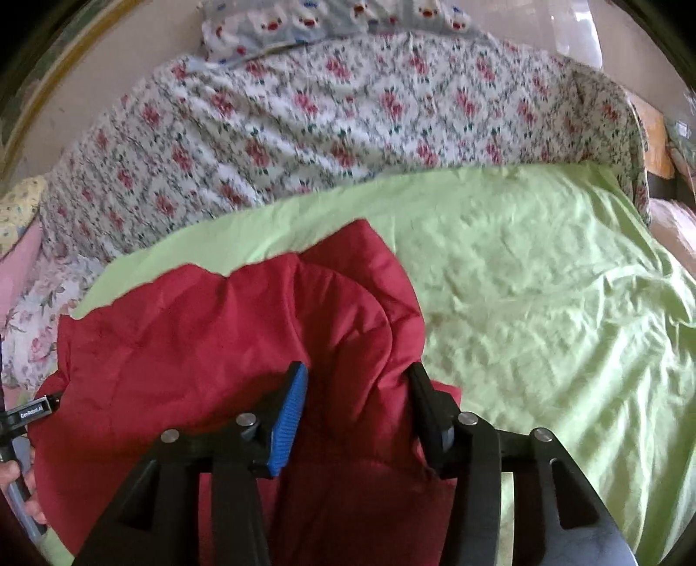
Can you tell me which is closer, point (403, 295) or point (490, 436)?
point (490, 436)

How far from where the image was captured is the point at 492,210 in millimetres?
323

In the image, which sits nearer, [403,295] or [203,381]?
[203,381]

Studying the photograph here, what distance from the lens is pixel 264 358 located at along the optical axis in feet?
0.414

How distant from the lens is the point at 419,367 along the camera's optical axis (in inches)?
4.22

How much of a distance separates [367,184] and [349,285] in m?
0.331

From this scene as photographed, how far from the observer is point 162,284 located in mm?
163

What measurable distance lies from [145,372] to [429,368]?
0.641 feet

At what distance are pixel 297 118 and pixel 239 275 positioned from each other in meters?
0.319

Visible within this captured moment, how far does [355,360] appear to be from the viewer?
112 millimetres

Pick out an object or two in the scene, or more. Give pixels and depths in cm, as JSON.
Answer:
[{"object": "jacket", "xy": [209, 340], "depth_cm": 12.8}, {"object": "green sheet", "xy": [544, 283], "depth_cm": 21.6}, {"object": "rose-print quilt", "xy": [326, 122], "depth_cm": 35.8}]

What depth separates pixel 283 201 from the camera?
42.4cm

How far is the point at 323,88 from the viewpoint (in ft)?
1.095

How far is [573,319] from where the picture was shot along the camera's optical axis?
179 mm

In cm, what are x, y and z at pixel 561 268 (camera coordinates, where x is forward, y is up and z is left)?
(22.4, 3.1, -22.6)

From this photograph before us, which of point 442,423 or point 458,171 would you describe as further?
point 458,171

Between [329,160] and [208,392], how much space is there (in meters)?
0.399

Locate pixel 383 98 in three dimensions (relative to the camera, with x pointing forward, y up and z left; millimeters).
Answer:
(355, 333, -51)
